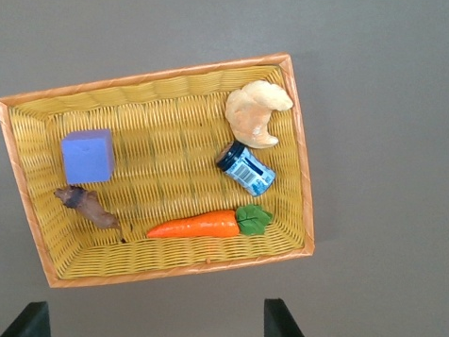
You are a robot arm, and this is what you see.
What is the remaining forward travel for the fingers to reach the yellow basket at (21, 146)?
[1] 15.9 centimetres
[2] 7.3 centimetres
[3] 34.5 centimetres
[3]
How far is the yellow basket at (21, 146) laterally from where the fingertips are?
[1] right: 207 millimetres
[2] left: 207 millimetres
[2]
